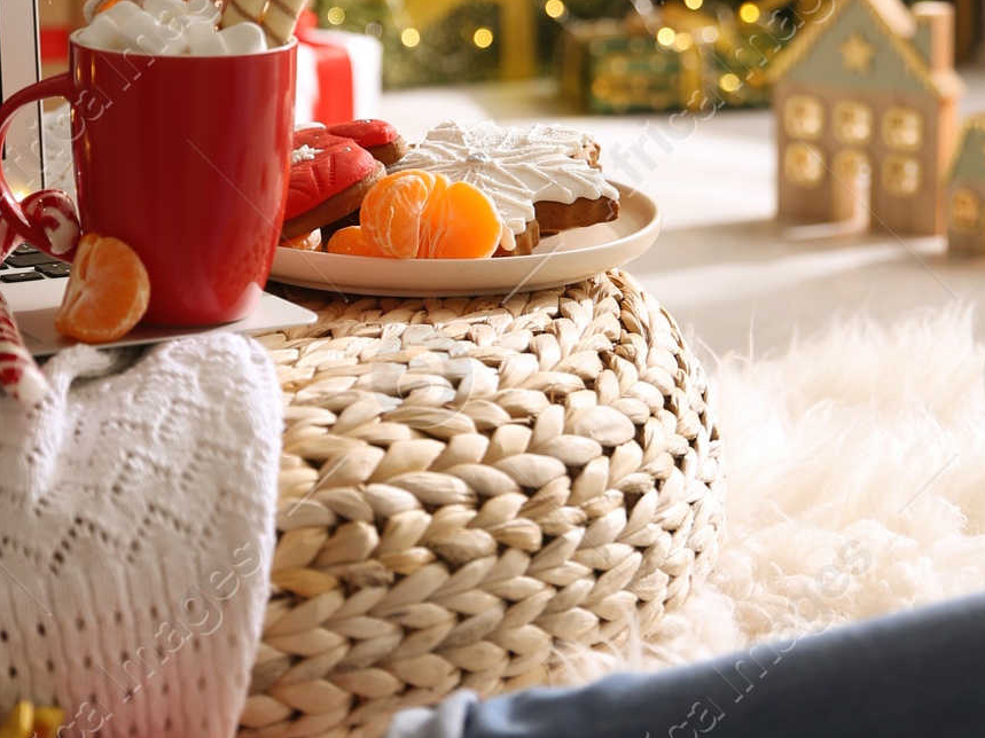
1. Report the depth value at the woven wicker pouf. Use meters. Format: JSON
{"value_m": 1.23}
